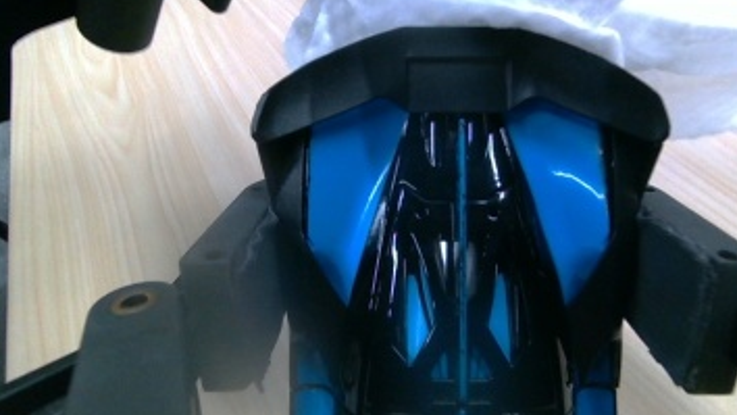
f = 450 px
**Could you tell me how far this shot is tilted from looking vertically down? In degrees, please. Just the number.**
39

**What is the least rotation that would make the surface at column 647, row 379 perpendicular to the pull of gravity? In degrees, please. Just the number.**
0

